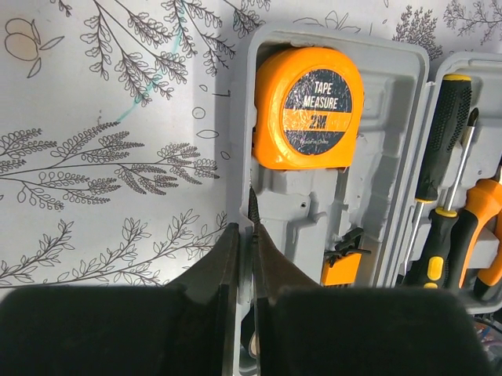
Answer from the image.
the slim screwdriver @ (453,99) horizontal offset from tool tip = right 13.5 cm
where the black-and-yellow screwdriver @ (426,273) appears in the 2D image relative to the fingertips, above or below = below
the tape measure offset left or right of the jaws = right 3.0 cm
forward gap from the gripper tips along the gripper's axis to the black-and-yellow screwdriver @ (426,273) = 2.0 cm
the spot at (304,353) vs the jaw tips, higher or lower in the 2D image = lower
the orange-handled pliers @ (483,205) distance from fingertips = 19.1 cm
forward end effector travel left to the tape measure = 4.1 cm
